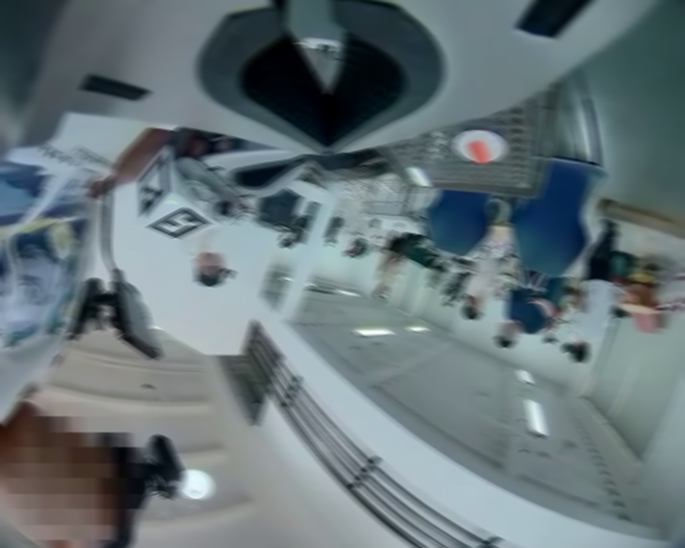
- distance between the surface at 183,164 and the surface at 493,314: 22.5 ft
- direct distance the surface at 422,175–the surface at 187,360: 23.7 ft
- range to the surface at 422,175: 2.6 ft
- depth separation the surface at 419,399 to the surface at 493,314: 8.6 ft
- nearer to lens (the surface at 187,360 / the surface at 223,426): The surface at 223,426
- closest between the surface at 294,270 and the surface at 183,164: The surface at 183,164
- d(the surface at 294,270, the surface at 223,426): 12.8 ft
